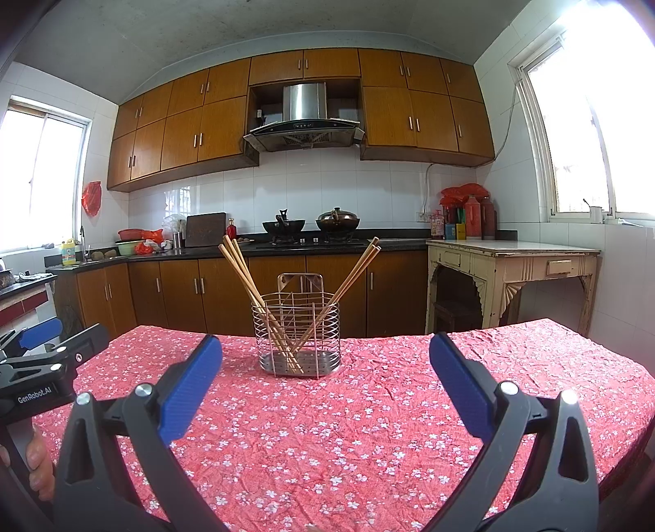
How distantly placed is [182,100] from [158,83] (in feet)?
1.917

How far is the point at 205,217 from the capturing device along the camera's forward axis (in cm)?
204.8

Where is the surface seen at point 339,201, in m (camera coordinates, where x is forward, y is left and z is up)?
(2.052, -0.105, 0.544)

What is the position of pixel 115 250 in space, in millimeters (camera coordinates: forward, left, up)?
(1876, 2133, 163)

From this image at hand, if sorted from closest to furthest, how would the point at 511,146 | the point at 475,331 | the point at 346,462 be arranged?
the point at 346,462
the point at 475,331
the point at 511,146

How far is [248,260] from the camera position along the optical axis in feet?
5.123

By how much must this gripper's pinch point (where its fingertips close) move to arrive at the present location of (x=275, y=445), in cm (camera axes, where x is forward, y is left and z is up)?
(11.1, 6.2, -17.7)

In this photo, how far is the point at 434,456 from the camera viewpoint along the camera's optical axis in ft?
0.666

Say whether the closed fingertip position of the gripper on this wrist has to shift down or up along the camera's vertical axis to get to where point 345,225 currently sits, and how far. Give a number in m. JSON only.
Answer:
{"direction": "up", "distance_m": 0.325}

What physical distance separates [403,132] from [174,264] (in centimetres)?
192.2

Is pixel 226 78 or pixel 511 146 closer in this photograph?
pixel 511 146

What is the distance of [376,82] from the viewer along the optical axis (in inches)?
60.88

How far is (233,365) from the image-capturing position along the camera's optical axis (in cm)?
43.2

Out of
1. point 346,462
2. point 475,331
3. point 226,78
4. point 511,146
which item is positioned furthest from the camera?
point 226,78

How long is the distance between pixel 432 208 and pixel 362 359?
1926 millimetres

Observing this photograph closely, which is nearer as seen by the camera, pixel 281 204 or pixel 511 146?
pixel 511 146

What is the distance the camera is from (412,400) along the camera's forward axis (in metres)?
0.318

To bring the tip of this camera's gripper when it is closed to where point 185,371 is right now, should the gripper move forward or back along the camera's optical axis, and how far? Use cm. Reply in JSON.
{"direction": "back", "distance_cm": 5.2}

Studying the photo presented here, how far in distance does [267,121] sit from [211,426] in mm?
2326

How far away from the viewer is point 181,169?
1775 millimetres

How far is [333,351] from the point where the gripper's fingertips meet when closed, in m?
0.362

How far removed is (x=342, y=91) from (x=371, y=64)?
369 mm

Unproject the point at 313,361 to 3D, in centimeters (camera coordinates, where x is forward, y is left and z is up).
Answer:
(43.5, 2.3, -17.3)

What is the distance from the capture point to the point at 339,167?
2016 millimetres

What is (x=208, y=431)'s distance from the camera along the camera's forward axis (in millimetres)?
249

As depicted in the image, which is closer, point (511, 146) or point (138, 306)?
point (511, 146)

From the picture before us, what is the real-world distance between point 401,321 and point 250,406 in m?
1.433
